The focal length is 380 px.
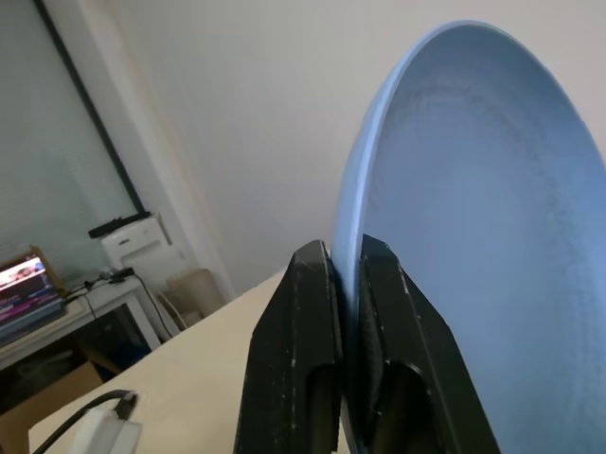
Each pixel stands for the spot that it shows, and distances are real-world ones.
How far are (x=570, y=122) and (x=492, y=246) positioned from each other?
0.240 feet

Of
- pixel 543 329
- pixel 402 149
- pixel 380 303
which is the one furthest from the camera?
pixel 543 329

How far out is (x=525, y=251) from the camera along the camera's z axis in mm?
178

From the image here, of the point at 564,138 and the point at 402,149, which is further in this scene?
the point at 564,138

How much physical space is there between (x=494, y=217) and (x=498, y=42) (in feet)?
0.24

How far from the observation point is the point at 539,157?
0.594 feet

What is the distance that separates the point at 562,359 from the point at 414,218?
0.11 metres

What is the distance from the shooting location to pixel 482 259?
0.16 meters

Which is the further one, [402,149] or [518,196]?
[518,196]

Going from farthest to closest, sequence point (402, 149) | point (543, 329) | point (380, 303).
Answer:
point (543, 329), point (402, 149), point (380, 303)

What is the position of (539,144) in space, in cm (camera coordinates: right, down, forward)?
(11.7, -4.0, 17.9)

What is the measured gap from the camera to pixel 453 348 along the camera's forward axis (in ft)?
0.21

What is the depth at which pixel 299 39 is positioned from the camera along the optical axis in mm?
817

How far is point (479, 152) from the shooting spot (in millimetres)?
159

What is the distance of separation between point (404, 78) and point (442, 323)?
0.272 feet

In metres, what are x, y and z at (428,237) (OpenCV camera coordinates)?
(0.047, 0.004, 0.134)

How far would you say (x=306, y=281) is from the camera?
70 mm

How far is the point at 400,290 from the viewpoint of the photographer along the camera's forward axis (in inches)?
2.70

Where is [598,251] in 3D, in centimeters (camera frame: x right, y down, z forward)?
(14.8, 1.2, 18.2)

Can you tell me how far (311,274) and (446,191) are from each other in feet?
0.31

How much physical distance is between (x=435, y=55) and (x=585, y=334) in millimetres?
150

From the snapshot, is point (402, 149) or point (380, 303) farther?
point (402, 149)

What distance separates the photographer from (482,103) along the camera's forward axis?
155 millimetres
